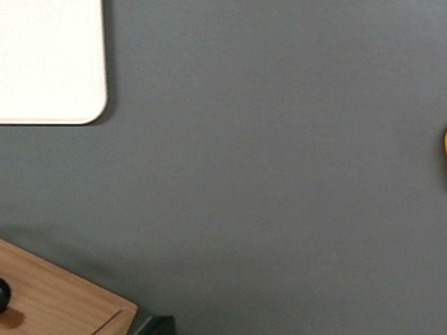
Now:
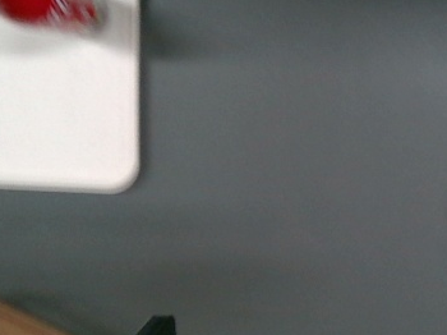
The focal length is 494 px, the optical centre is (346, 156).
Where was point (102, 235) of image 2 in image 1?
[78, 168]
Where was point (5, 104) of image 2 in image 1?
out of view
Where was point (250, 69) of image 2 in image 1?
[205, 6]
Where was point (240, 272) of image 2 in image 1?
[206, 199]
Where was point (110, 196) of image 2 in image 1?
[83, 130]
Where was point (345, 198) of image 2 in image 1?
[300, 124]
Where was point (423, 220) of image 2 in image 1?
[375, 143]
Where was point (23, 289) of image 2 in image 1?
[10, 221]
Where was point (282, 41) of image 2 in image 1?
out of view
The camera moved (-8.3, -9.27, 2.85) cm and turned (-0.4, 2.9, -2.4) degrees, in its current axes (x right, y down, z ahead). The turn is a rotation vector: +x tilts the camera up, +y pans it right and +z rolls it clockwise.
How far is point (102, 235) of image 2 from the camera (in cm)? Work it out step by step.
Match in image 1: (78, 168)
Lens distortion: small
With the camera's turn undone = (78, 168) rotated by (0.4, -2.9, 2.4) degrees = (45, 153)
Shift in y = 153 − 235 = -82 px
Pixels from centre = 153 − 156 = -3 px
Depth = (focal length × move down − pixels from centre × move ahead) / shift = (494 × (-9.27) − (-3) × 2.85) / (-82) = (-4579.38 − (-8.55)) / (-82) = -4570.83 / (-82) = 55.7 cm
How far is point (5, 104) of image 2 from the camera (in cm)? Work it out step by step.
Match in image 1: out of view, so can't triangulate
Estimated depth ≈ 52.9 cm
